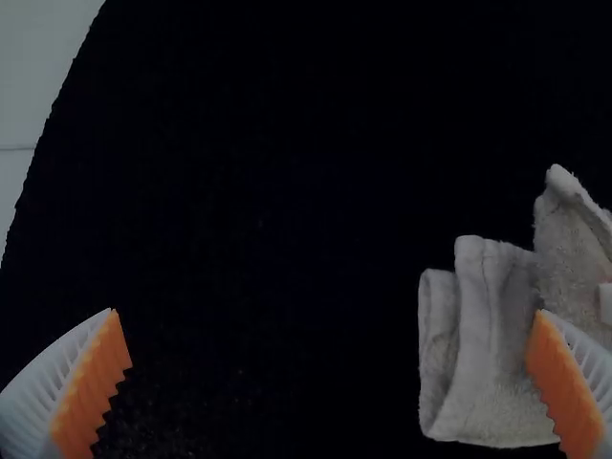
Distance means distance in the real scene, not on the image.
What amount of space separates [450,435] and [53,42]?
0.387 metres

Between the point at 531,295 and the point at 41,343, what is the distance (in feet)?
0.803

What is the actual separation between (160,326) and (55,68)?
0.223 m

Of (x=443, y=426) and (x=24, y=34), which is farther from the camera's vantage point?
(x=24, y=34)

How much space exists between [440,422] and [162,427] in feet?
0.427

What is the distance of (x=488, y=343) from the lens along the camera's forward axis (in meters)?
0.202

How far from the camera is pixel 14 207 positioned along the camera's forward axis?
0.888 ft

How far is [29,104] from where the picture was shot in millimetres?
308

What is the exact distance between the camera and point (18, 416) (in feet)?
0.251

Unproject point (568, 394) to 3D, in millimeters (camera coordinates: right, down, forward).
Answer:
(49, 33, 96)

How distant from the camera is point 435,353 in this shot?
0.716 feet

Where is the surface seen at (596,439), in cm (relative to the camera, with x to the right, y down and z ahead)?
(5.1, 3.9, 8.3)

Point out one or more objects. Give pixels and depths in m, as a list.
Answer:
- towel [496,382]: 0.198 m

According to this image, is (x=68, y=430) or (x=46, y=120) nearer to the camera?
(x=68, y=430)

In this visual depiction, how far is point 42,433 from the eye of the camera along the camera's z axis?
7.6 centimetres

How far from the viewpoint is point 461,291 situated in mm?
217

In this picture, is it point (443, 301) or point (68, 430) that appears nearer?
point (68, 430)

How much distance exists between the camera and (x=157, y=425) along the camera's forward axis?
227 millimetres
